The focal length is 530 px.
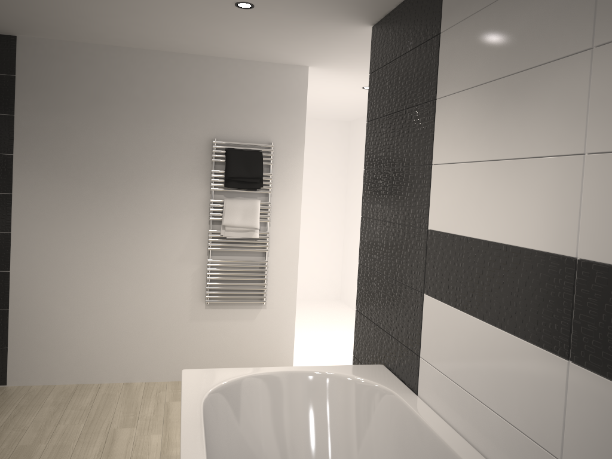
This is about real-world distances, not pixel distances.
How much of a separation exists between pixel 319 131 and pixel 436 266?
17.5 ft

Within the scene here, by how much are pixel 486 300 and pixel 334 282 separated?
573cm

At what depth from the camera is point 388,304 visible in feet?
8.85

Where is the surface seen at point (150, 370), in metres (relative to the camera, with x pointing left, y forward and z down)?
(1.20, 4.09, 1.22)

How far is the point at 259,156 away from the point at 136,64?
3.71 ft

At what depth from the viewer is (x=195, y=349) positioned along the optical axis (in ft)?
13.6

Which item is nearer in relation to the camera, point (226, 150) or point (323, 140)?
point (226, 150)

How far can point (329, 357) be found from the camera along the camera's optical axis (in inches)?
195

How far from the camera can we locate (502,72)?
5.90 feet

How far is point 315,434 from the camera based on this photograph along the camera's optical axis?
8.02ft

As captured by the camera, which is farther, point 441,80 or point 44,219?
point 44,219

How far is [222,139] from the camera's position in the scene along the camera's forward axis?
4.11 meters

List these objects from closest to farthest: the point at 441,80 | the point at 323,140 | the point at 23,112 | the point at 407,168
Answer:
1. the point at 441,80
2. the point at 407,168
3. the point at 23,112
4. the point at 323,140

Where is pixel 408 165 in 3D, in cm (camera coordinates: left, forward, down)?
(-49, 252, -22)

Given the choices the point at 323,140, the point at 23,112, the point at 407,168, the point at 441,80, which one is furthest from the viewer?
the point at 323,140

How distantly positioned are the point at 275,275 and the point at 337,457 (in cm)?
201

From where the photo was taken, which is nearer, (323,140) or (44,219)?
(44,219)

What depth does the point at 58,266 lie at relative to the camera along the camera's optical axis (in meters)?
3.90

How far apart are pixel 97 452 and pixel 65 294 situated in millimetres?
1323

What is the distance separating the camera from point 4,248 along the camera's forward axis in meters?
3.81

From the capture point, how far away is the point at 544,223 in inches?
61.4

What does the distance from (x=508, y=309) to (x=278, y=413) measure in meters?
1.25

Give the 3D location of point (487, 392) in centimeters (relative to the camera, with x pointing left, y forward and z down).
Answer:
(-62, 181, 61)
